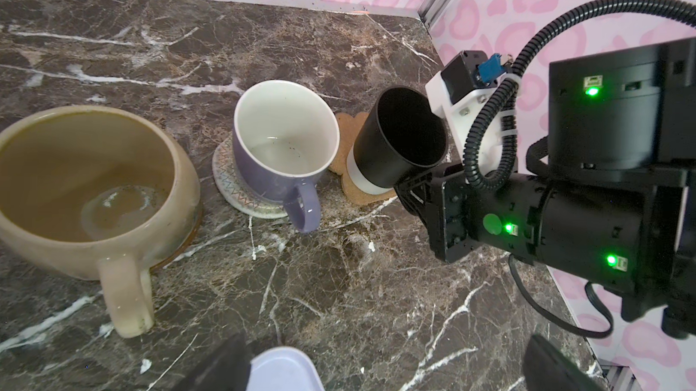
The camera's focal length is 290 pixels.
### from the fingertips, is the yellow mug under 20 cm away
no

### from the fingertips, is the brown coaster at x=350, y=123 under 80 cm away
yes

